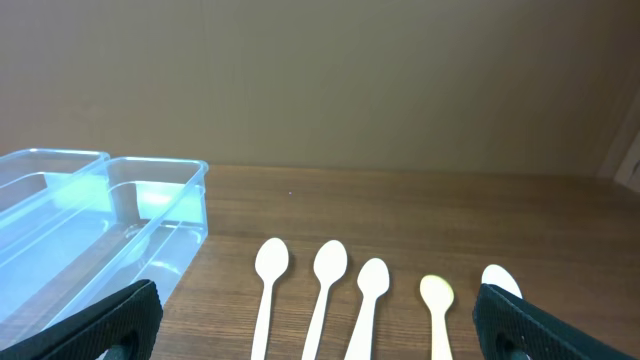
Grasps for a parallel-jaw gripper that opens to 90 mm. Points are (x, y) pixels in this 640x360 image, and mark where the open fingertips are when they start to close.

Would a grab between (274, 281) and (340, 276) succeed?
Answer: No

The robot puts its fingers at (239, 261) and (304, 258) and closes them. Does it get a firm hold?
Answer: Yes

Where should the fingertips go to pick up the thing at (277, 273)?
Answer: [[246, 267], [296, 263]]

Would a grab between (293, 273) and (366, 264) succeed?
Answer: No

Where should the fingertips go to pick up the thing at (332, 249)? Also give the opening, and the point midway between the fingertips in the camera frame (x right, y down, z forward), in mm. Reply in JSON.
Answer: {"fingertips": [[305, 268], [355, 269]], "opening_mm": 57, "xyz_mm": [16, 103, 372]}

